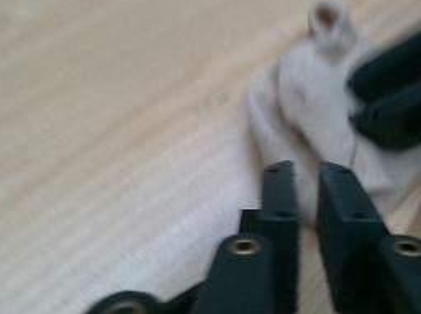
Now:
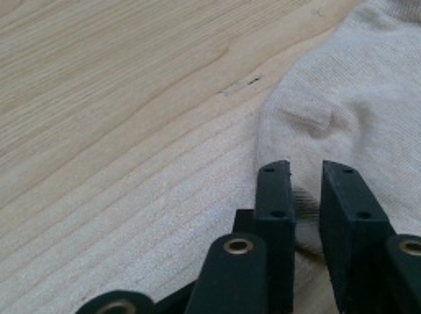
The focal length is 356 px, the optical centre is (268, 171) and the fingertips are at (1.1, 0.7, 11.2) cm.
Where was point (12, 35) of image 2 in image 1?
out of view
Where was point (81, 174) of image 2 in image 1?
[62, 188]
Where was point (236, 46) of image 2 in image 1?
[206, 67]
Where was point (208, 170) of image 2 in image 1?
[182, 182]
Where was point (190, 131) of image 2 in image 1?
[165, 147]
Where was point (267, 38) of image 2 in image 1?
[235, 59]
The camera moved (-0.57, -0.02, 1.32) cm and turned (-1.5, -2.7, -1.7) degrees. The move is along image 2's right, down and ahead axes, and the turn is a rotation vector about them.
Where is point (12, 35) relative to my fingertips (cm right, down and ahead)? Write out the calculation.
Same point in image 1: out of view, so can't triangulate
Depth ≈ 15.1 cm
Right of the camera ≈ -11.0 cm
Down from the camera ≈ -5.9 cm
Offset = (right, down, depth) - fingertips = (-11.0, -5.9, 15.1) - (1.1, 0.7, 11.2) = (-12.1, -6.6, 3.9) cm
Is that point where the fingertips would close? no
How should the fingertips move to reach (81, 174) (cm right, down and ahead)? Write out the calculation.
Same point in image 1: (62, 188)
Lens distortion: small
Without the rotation = (62, 188) rotated by (1.5, 2.7, 1.7) degrees = (84, 173)
Parallax in x = 84 - 81 = 3 px, too small to triangulate
Depth ≈ 12.0 cm
Right of the camera = (x - centre x) * depth / focal length = (81 - 268) * 12.0 / 356 = -6.3 cm
Down from the camera = (y - centre y) * depth / focal length = (174 - 171) * 12.0 / 356 = 0.1 cm
Offset = (right, down, depth) - fingertips = (-6.3, 0.1, 12.0) - (1.1, 0.7, 11.2) = (-7.4, -0.6, 0.8) cm
Is that point where the fingertips would close? no
